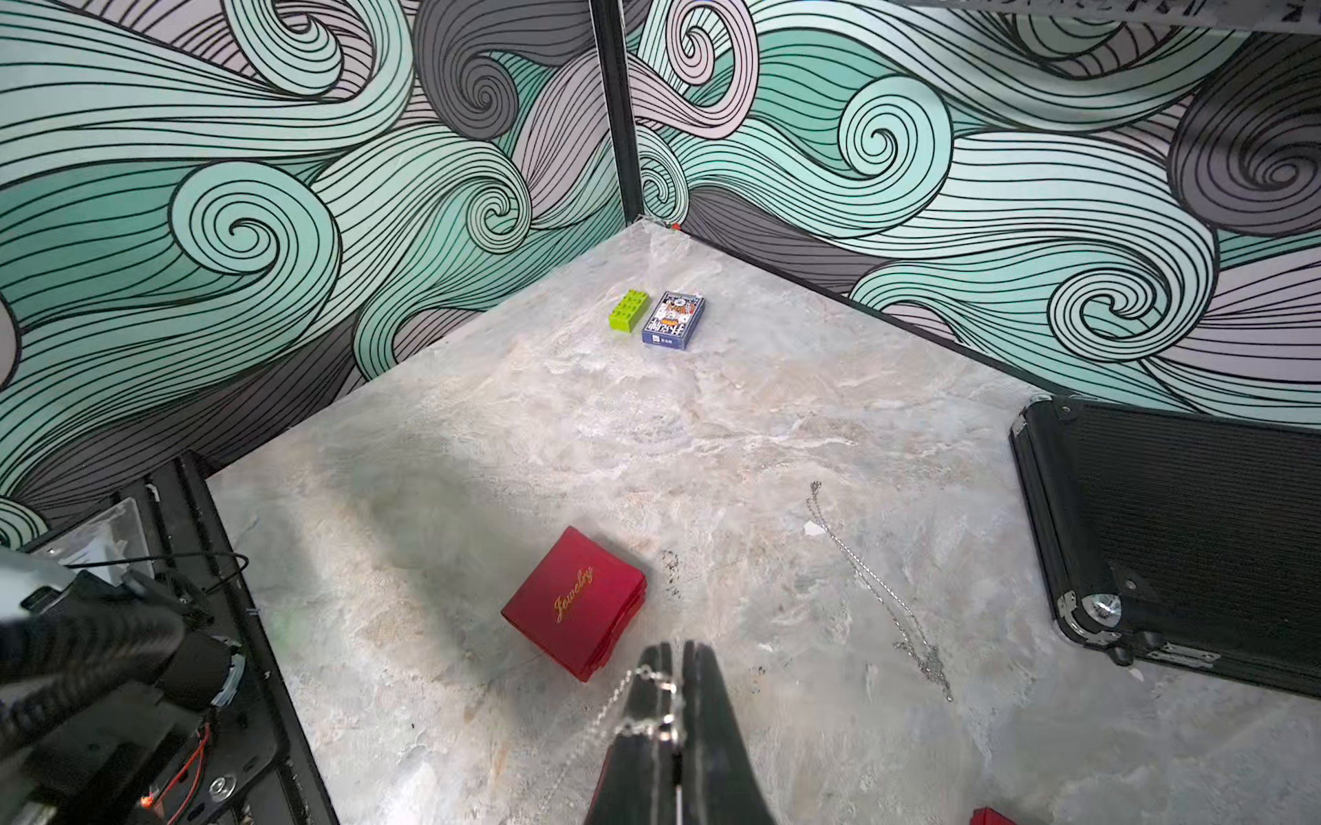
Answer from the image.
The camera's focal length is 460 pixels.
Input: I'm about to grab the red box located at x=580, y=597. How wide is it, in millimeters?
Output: Approx. 88 mm.
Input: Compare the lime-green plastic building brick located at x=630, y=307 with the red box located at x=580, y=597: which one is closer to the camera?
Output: The red box.
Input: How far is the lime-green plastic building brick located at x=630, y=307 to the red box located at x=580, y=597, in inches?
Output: Approx. 15 in.
